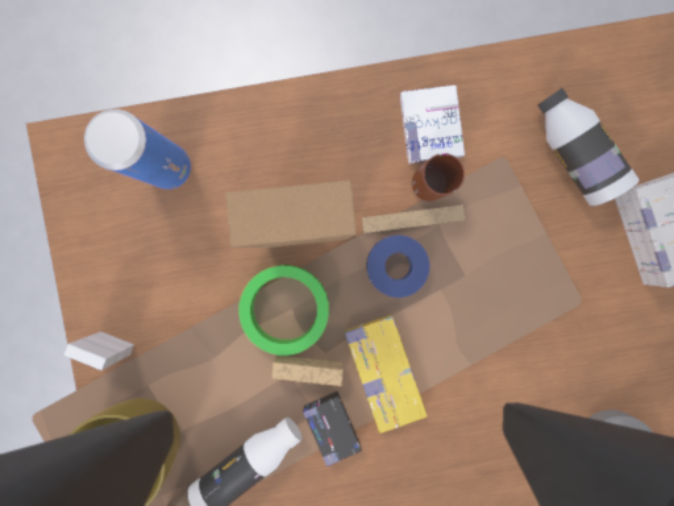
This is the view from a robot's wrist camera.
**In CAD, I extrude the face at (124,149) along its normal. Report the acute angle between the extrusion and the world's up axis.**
0 degrees

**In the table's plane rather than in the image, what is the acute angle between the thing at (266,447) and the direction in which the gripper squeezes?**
37 degrees

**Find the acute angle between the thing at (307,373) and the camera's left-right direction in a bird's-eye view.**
7 degrees

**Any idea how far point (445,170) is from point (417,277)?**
0.13 meters

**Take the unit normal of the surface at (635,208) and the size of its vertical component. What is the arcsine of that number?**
1 degree

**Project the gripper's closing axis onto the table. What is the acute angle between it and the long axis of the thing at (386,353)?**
72 degrees

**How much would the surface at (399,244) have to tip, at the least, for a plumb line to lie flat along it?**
90 degrees

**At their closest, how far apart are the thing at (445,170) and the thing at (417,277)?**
0.05 meters

